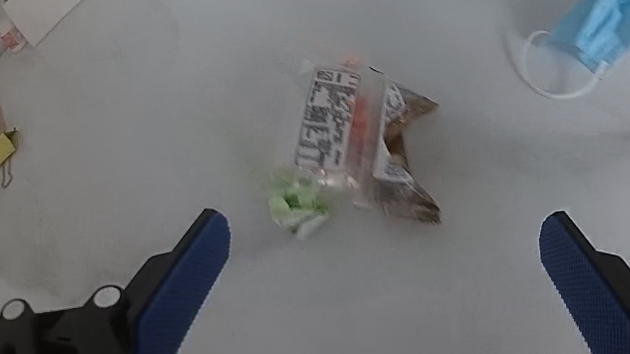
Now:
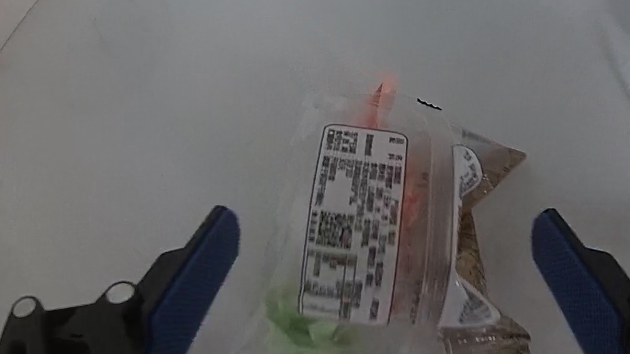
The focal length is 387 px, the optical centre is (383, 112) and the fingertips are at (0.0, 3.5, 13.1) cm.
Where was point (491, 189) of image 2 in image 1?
[413, 119]
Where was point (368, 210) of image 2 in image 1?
[336, 105]
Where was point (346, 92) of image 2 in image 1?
[326, 58]
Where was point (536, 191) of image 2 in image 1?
[446, 128]
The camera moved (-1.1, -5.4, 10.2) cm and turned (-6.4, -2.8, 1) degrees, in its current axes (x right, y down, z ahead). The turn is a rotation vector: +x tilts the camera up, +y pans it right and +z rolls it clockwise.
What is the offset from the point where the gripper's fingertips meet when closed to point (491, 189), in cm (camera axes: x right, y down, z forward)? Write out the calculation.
In image 1: (413, 119)
Lens distortion: small
Corrected for the turn = (413, 119) rotated by (6.4, 2.8, -1) degrees = (432, 75)
Shift in y = 75 - 189 = -114 px
Pixels from centre = 75 - 112 = -37 px
Depth = (focal length · move down - pixels from centre · move ahead) / shift = (387 · (-5.4) - (-37) · 10.2) / (-114) = (-2089.8 - (-377.4)) / (-114) = -1712.4 / (-114) = 15.0 cm
Right of the camera ≈ 4.4 cm
Down from the camera ≈ 3.1 cm
From the fingertips = (right, down, depth) - fingertips = (4.4, 3.1, 15.0) - (0.0, 3.5, 13.1) = (4.4, -0.4, 1.9) cm
If I closed now, would that point be between the fingertips? no
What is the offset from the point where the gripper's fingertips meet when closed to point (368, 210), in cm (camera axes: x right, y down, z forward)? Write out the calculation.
In image 1: (336, 105)
Lens distortion: small
Corrected for the turn = (336, 105) rotated by (6.4, 2.8, -1) degrees = (354, 62)
Shift in y = 62 - 210 = -148 px
Pixels from centre = 62 - 112 = -50 px
Depth = (focal length · move down - pixels from centre · move ahead) / shift = (387 · (-5.4) - (-50) · 10.2) / (-148) = (-2089.8 - (-510)) / (-148) = -1579.8 / (-148) = 10.7 cm
Right of the camera = (x - centre x) · depth / focal length = (368 - 383) · 10.7 / 387 = -0.4 cm
Down from the camera = (y - centre y) · depth / focal length = (210 - 112) · 10.7 / 387 = 2.7 cm
From the fingertips = (right, down, depth) - fingertips = (-0.4, 2.7, 10.7) - (0.0, 3.5, 13.1) = (-0.4, -0.8, -2.4) cm
If I closed now, would that point be between the fingertips? maybe
